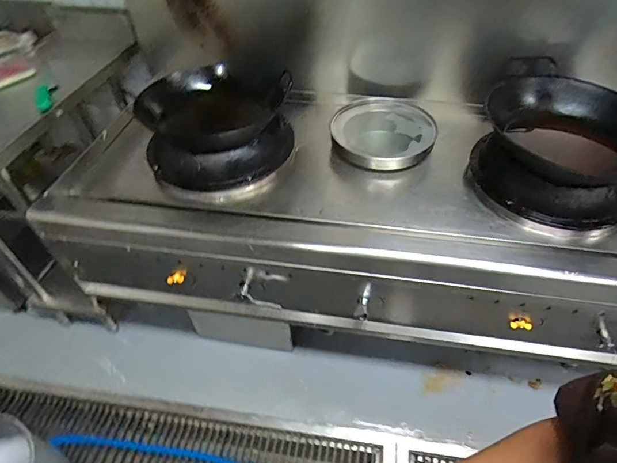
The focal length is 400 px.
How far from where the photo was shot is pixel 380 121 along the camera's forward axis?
130.0cm

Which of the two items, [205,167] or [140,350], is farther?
[140,350]

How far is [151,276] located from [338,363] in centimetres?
75.4

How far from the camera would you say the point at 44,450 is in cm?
125.7

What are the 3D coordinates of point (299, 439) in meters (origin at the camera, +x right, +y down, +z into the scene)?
(-0.030, 0.696, 1.344)

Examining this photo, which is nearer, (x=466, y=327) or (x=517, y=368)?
(x=466, y=327)

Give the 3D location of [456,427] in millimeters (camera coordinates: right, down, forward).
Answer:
(537, 709, 1431)

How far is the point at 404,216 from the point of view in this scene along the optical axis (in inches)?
42.42

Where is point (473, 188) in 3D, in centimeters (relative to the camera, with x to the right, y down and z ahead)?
(46.0, -12.1, 109.1)

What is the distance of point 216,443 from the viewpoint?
1.405 metres

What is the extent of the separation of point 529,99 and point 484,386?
3.205 feet

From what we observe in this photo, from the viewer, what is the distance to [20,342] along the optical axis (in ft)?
7.283

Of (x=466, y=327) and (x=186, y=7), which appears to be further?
(x=186, y=7)

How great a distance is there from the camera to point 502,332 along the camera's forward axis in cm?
102.7

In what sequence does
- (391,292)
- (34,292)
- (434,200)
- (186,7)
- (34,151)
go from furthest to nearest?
(34,151)
(34,292)
(186,7)
(434,200)
(391,292)

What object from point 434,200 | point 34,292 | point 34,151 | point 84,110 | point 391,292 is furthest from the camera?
point 34,151

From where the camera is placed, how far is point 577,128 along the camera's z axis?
111.4cm

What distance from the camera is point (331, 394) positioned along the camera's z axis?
4.986 ft

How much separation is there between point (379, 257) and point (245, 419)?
833mm

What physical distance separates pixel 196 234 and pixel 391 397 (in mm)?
974

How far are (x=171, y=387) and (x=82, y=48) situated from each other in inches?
57.21

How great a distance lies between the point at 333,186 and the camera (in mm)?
1183

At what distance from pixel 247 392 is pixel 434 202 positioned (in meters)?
1.068
